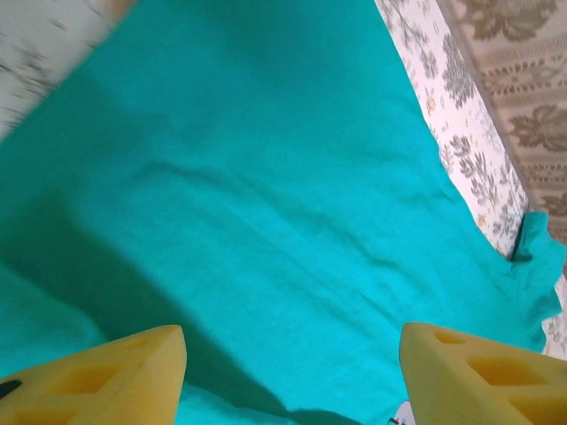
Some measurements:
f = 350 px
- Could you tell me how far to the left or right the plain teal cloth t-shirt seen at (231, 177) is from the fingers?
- 2.8 centimeters left.
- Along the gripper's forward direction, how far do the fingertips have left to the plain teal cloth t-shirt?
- 8.2 centimeters.
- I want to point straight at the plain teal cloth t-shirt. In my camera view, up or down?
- Up.
